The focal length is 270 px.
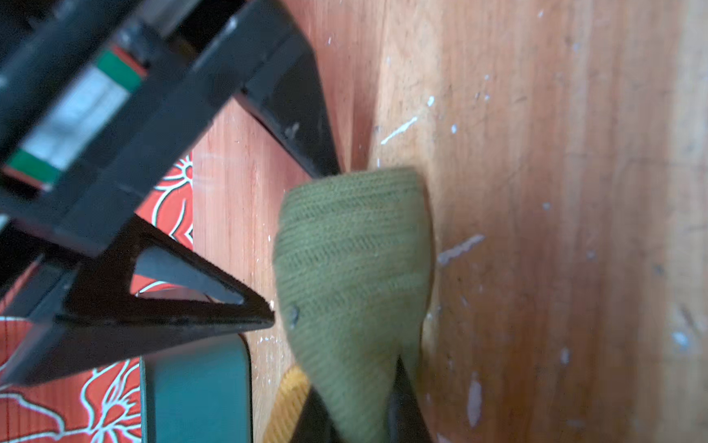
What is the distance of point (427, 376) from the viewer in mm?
106

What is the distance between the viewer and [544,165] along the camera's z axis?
0.237ft

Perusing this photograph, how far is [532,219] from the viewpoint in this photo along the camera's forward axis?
7.5 cm

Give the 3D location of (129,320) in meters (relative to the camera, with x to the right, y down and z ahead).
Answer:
(-0.059, 0.024, 0.074)

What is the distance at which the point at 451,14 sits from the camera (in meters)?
0.091

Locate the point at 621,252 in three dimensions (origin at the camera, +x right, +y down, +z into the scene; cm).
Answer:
(6.1, 0.6, 6.2)

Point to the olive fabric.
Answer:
[354,251]

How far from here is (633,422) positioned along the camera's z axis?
0.202 ft

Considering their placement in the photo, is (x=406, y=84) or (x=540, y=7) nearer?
(x=540, y=7)

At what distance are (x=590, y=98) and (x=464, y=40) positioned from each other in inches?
1.67

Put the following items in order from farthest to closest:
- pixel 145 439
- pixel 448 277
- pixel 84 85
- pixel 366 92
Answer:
pixel 145 439, pixel 366 92, pixel 448 277, pixel 84 85

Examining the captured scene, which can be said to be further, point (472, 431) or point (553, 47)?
point (472, 431)

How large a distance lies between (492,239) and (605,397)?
0.042m

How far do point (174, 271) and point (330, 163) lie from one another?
0.080 metres

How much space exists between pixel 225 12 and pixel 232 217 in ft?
0.899

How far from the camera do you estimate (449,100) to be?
9.4cm

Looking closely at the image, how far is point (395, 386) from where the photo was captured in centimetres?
7.2

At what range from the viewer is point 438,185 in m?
0.098
